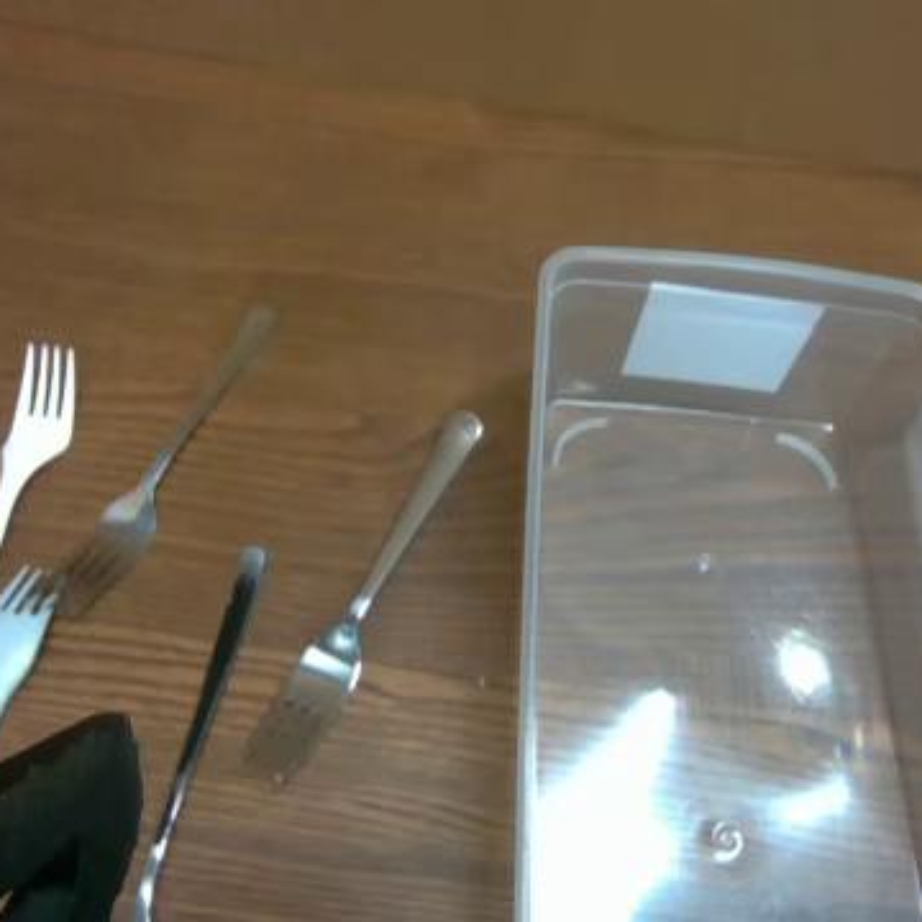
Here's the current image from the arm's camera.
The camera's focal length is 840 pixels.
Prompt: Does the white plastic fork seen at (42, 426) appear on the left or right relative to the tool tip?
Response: left

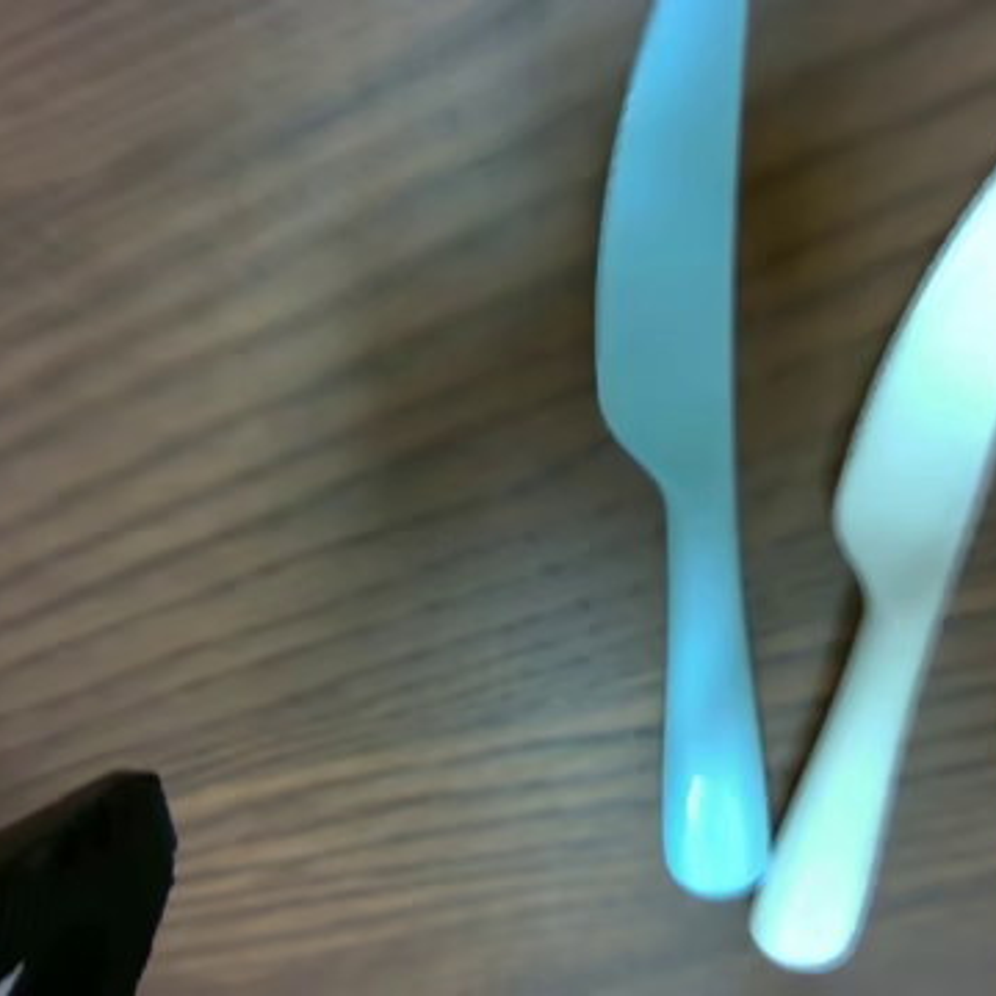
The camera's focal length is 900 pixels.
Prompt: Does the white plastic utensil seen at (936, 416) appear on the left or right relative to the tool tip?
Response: right

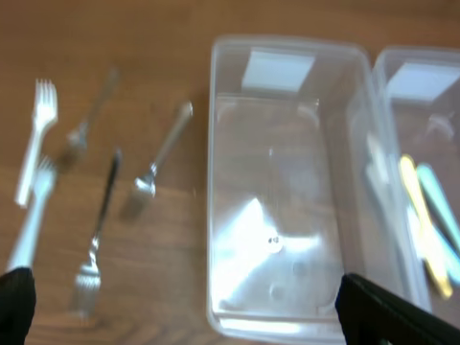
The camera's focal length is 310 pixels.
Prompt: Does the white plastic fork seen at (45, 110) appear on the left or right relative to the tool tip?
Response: left

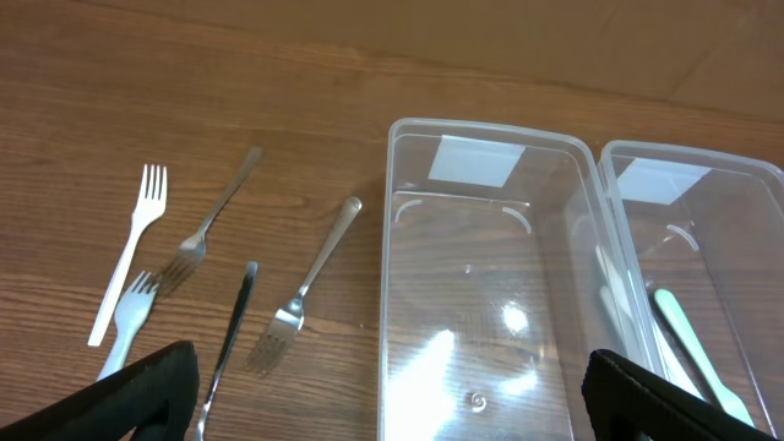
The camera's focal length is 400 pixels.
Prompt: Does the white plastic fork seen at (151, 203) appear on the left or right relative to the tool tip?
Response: left

